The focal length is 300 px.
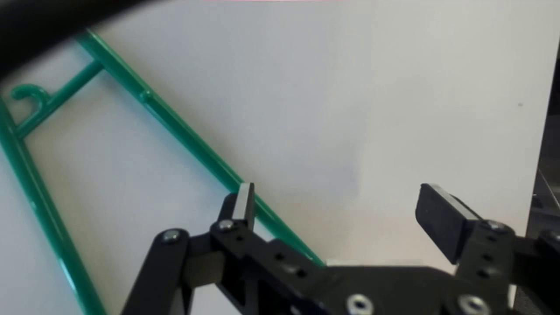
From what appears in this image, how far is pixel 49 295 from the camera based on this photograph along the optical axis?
14.8 centimetres

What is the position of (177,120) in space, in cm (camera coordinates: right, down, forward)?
(-5.2, -1.9, 15.8)

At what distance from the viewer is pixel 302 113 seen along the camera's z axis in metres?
0.172

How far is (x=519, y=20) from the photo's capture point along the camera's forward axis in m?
0.201

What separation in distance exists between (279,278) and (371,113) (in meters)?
0.129

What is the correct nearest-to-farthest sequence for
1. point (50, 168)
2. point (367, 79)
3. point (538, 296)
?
1. point (538, 296)
2. point (50, 168)
3. point (367, 79)

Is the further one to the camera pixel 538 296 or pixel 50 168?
pixel 50 168

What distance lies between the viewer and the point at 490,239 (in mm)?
101

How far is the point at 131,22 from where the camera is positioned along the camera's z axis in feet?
0.496

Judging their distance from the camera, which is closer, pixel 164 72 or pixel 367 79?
pixel 164 72

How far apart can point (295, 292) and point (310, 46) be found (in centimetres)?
13.7

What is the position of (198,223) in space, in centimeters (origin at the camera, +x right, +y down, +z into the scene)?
(-4.1, 3.6, 16.2)

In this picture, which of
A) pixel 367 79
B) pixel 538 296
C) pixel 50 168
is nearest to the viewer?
pixel 538 296

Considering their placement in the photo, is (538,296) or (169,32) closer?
(538,296)

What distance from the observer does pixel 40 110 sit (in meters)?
0.145

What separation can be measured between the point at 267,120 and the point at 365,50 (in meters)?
0.073

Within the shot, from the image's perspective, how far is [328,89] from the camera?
17.4 centimetres

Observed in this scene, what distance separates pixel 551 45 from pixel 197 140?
0.246 metres

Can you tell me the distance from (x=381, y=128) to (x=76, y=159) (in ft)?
0.551

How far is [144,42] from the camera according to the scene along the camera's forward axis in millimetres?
153

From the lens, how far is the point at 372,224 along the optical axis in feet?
0.600

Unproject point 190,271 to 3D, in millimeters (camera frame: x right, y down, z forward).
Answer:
(-29, 39, 102)

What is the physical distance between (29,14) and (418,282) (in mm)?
195
